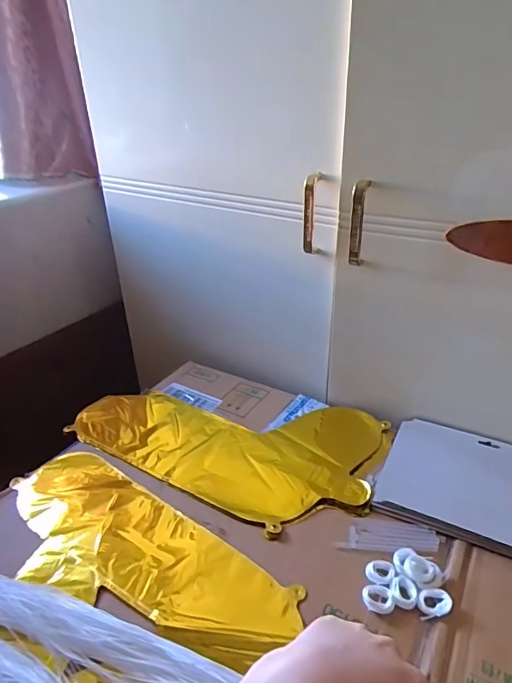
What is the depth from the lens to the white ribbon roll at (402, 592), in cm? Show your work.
Opposite edges: (404, 575), (404, 609)
Real size across the line of sight ≈ 3.2 cm
Size in the image = 609 - 575 = 34 px
Focal length ≈ 460 px
Depth = focal length * real size / size in the image = 460 * 3.2 / 34 = 43.3 cm
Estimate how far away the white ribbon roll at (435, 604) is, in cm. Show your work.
Opposite edges: (416, 604), (453, 604)
Real size across the line of sight ≈ 3.3 cm
Size in the image = 453 - 416 = 37 px
Depth = focal length * real size / size in the image = 460 * 3.3 / 37 = 41.0 cm
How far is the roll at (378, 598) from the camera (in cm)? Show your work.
Opposite edges: (362, 600), (394, 600)
Real size across the line of sight ≈ 2.9 cm
Size in the image = 394 - 362 = 32 px
Depth = focal length * real size / size in the image = 460 * 2.9 / 32 = 41.7 cm
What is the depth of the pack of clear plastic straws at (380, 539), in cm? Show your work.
Opposite edges: (335, 543), (438, 549)
Real size across the line of sight ≈ 10.7 cm
Size in the image = sqrt((438 - 335)^2 + (549 - 543)^2) = 103 px
Depth = focal length * real size / size in the image = 460 * 10.7 / 103 = 47.8 cm
